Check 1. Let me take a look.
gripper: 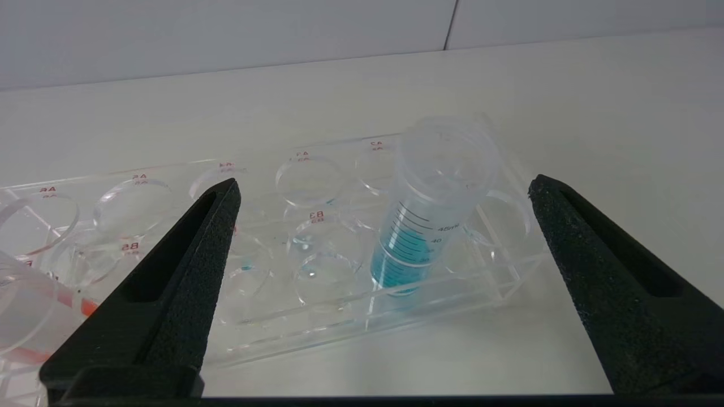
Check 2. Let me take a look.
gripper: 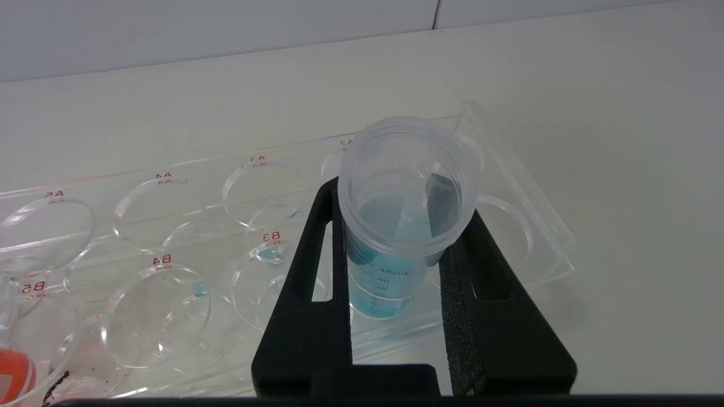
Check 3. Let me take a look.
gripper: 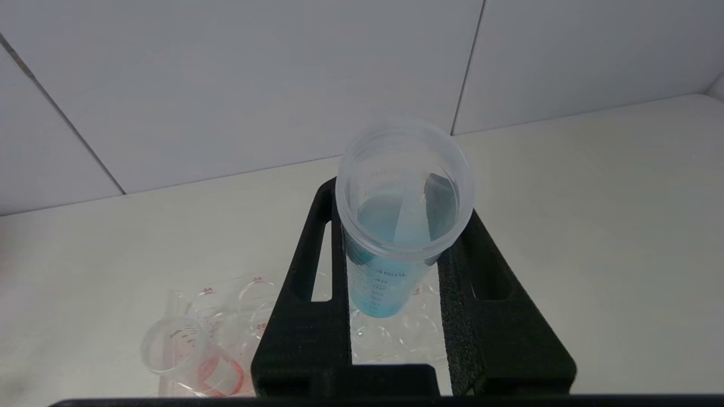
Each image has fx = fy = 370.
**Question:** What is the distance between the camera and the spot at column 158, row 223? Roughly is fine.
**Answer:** 40 centimetres

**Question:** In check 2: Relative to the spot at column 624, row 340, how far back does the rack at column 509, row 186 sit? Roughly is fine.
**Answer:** 5 centimetres

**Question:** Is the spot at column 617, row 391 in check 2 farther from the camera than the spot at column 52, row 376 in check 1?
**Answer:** yes

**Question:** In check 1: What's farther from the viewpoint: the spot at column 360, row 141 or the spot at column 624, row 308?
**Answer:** the spot at column 360, row 141

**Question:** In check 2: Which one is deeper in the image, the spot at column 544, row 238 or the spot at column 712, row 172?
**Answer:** the spot at column 712, row 172

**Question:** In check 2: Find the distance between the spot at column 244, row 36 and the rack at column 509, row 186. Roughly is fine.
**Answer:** 23 centimetres

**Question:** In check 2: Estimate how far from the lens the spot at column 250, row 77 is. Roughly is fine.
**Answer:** 29 centimetres

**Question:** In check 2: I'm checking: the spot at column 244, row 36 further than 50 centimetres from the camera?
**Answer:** no

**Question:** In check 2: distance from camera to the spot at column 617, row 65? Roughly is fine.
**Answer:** 32 centimetres

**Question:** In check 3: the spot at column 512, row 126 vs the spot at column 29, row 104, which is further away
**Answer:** the spot at column 512, row 126

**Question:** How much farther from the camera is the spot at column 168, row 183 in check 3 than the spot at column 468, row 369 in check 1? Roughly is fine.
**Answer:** 23 centimetres

